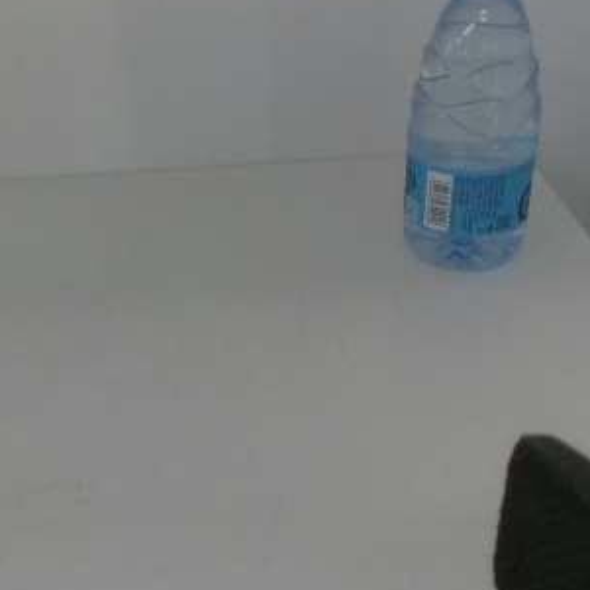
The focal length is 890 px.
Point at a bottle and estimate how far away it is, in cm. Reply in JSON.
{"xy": [479, 93], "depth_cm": 43.4}
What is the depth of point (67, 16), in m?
0.584
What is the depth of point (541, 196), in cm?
56.6
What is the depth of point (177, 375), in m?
0.426
